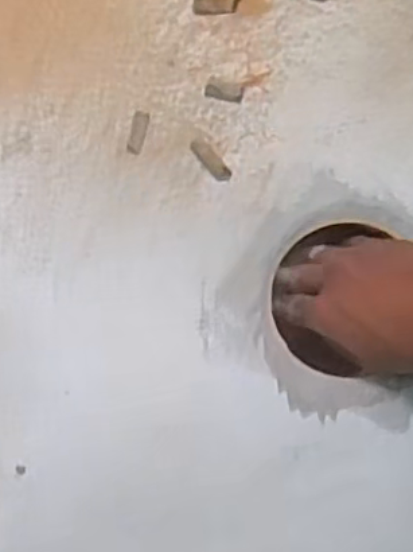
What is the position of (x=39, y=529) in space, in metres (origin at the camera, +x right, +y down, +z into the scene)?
(-0.108, 0.164, 0.509)

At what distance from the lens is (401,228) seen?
0.522m

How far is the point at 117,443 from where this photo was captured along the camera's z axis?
1.684 ft

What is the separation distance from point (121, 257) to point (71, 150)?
0.252 ft

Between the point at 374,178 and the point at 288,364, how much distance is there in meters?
0.133

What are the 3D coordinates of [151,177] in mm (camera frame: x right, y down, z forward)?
(-35, -63, 523)

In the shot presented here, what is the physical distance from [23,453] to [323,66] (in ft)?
1.039

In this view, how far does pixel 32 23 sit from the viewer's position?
531mm

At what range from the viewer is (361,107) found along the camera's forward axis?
1.728 ft

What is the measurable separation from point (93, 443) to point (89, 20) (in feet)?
0.897

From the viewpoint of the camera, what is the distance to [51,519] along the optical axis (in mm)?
509

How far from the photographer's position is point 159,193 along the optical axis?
52.3 centimetres

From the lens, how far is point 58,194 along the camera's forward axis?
0.524 m

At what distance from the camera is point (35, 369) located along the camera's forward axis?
515mm

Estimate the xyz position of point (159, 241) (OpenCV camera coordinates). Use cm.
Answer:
(-3.0, -2.2, 52.1)

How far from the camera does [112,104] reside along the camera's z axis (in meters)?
0.528

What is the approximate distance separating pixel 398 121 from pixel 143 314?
208 mm

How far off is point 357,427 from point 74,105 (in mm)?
278
